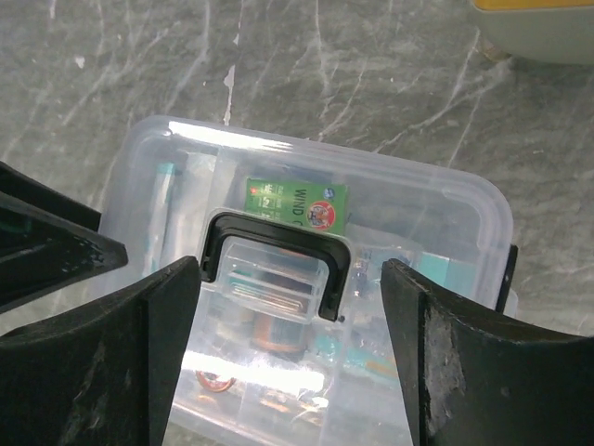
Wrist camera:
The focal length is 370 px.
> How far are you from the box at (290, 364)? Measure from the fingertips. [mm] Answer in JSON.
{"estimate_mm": 73}
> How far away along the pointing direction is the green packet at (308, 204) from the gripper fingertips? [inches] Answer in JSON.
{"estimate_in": 1.8}
